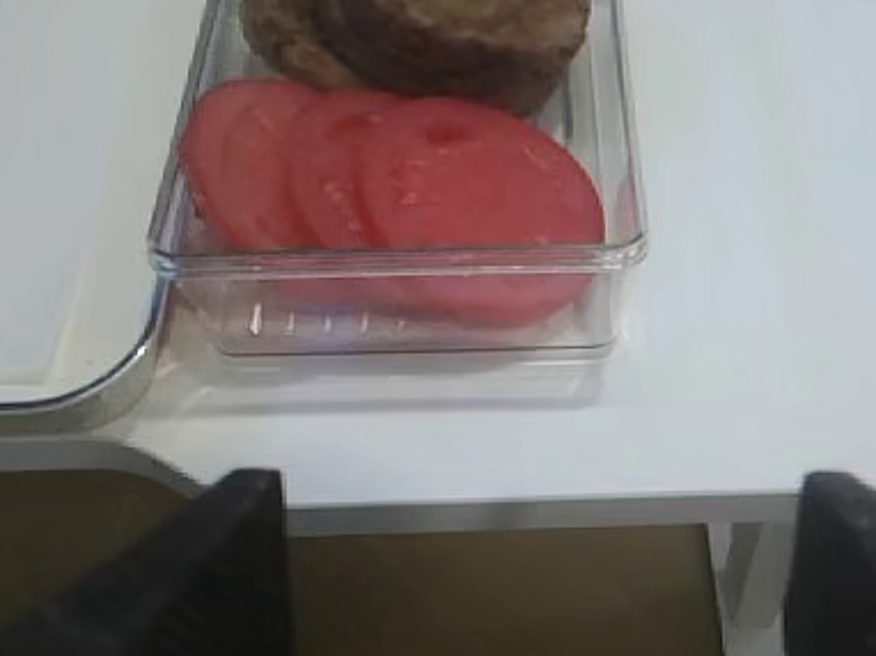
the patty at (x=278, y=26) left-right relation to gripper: left
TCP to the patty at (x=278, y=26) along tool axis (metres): 0.274
